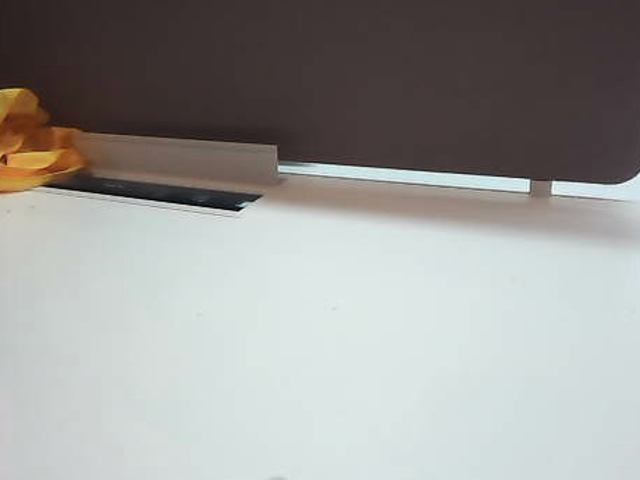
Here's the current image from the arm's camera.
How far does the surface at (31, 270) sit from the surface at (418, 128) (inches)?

17.9 in

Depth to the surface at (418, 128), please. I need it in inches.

29.2 in

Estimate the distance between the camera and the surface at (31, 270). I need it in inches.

26.1 in

